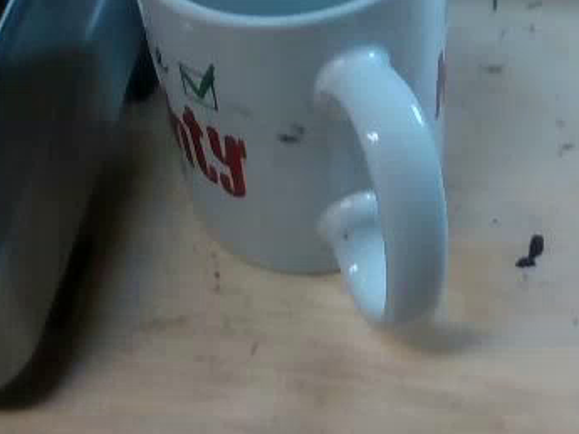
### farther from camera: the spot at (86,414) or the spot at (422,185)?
spot at (86,414)

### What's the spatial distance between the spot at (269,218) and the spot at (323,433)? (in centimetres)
6.2

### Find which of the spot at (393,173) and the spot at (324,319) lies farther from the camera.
spot at (324,319)

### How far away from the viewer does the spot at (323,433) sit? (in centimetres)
27.2

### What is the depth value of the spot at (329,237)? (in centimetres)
28.6

